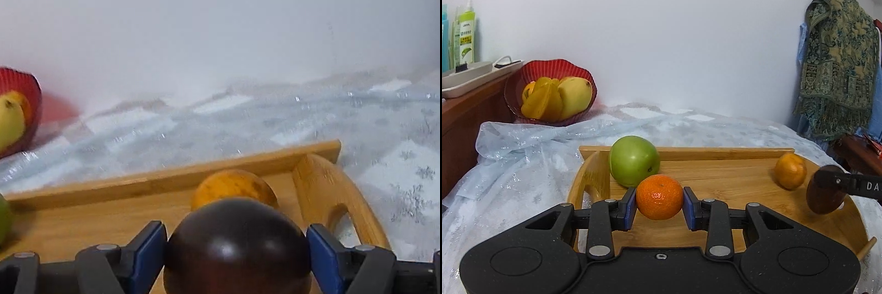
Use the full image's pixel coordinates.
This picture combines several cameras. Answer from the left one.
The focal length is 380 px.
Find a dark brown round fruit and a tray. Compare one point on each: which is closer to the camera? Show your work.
Dark brown round fruit: pixel (238, 265), depth ≈ 11.0 cm
Tray: pixel (103, 214), depth ≈ 29.9 cm
Depths: 11.0 < 29.9
Closer: dark brown round fruit
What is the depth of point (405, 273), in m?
0.086
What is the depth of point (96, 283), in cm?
7.6
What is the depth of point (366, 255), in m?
0.093
